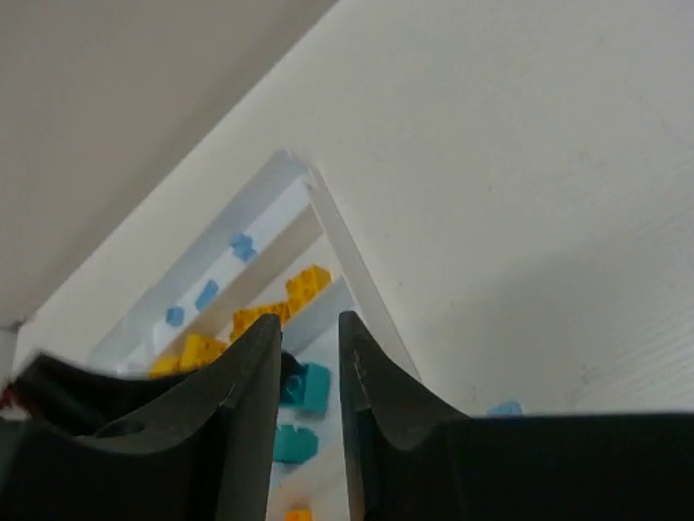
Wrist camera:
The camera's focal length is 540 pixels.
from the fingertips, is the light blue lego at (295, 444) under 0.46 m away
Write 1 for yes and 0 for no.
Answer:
1
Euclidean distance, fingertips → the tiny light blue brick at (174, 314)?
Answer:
The fingertips are 428 mm from the tiny light blue brick at (174, 314).
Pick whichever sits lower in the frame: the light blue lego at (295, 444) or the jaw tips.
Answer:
The light blue lego at (295, 444) is lower in the frame.
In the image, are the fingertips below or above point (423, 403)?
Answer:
In the image, the fingertips are above point (423, 403).
